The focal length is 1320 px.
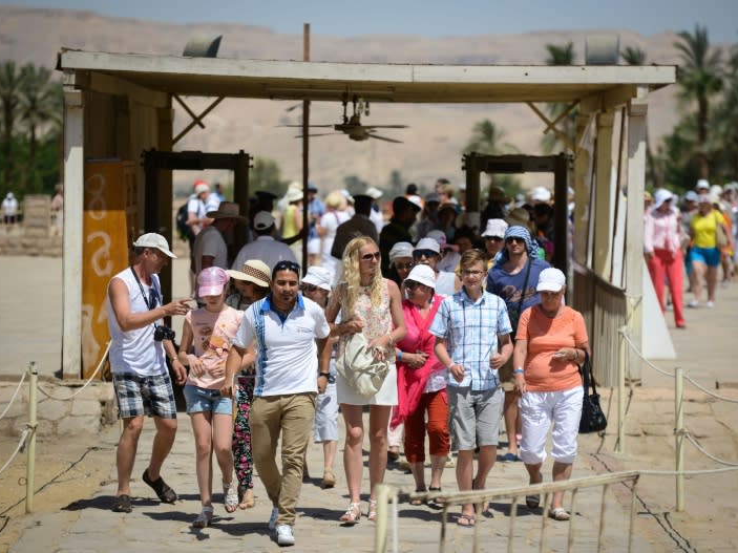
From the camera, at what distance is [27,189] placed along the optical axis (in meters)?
67.9

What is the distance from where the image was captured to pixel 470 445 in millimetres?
8038

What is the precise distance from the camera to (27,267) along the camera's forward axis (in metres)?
29.6

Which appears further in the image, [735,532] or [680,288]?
[680,288]

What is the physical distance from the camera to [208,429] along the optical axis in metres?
7.94

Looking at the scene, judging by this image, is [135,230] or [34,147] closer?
[135,230]

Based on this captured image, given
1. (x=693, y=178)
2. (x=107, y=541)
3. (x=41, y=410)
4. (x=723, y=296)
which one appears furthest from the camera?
(x=693, y=178)

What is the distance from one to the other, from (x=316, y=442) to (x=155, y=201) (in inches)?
174

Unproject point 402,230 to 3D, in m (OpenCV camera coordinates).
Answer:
(0.32, -0.44, 12.63)

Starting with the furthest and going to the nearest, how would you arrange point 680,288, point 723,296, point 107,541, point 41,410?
point 723,296, point 680,288, point 41,410, point 107,541

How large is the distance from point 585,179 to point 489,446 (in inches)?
291

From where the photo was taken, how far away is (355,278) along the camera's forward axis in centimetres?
809

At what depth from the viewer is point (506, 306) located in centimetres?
890

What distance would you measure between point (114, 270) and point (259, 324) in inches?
163

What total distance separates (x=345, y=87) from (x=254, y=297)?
209 inches

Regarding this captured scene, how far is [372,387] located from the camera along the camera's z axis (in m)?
7.91

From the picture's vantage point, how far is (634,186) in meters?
12.0

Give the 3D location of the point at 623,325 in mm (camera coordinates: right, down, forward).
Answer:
(2181, 424, 11310)

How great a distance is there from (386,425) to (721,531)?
90.2 inches

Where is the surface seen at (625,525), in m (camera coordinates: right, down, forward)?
(1.59, 1.55, 8.19)

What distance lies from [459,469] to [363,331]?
103cm

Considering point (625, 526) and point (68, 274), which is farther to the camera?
point (68, 274)

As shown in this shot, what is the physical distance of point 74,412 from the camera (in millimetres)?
10729
